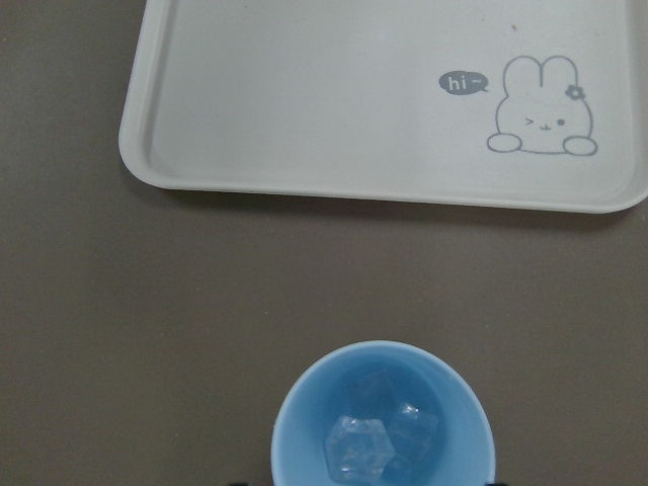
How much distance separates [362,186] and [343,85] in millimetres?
67

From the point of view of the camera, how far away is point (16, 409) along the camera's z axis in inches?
10.32

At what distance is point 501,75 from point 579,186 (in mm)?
80

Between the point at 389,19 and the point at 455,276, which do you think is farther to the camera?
the point at 389,19

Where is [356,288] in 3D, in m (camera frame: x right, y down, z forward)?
(0.017, 0.026, 0.259)

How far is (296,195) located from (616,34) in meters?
0.213

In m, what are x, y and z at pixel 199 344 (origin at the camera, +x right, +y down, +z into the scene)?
(-0.070, 0.057, 0.260)

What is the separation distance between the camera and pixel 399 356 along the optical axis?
0.185m

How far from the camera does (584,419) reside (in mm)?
233

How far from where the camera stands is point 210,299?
266 mm

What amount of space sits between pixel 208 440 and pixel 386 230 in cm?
14.9

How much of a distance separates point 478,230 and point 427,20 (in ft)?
0.451

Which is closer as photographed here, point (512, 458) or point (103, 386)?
point (512, 458)

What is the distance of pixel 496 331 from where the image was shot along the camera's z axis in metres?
0.246

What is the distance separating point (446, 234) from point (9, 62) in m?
0.312

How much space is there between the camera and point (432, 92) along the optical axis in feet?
0.921

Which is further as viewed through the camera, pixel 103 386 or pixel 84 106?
pixel 84 106

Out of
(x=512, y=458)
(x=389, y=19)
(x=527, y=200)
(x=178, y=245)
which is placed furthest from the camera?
(x=389, y=19)

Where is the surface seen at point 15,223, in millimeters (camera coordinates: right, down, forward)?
(-192, -11, 289)

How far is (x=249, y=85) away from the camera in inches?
11.59

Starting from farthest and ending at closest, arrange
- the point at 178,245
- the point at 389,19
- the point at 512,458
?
1. the point at 389,19
2. the point at 178,245
3. the point at 512,458

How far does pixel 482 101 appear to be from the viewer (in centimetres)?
27.6

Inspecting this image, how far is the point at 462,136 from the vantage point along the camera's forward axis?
272mm
